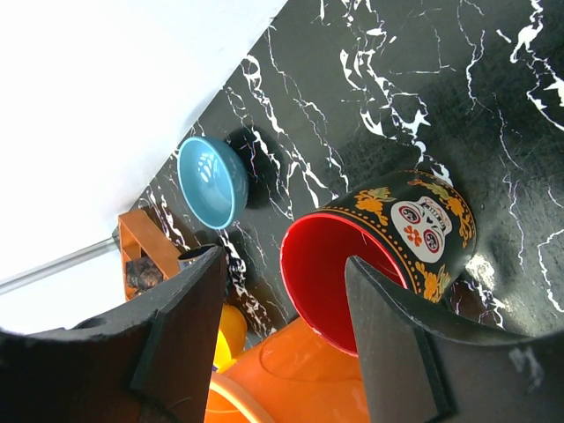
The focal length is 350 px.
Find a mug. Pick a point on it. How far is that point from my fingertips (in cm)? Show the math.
Where the fingertips would meet: pixel (281, 260), depth ≈ 14.9 cm
Mug: pixel (404, 220), depth ≈ 20.9 cm
Ahead = object depth − fingertip depth = 20.9 − 14.9 = 6.0 cm
Right of the fingertips ≈ 7.4 cm
Down from the fingertips ≈ -1.6 cm
Distance = √(ahead² + right² + down²) = √(6.0² + 7.4² + (-1.6)²) = 9.7 cm
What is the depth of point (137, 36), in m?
0.262
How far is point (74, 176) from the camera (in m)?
0.449
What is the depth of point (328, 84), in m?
0.308
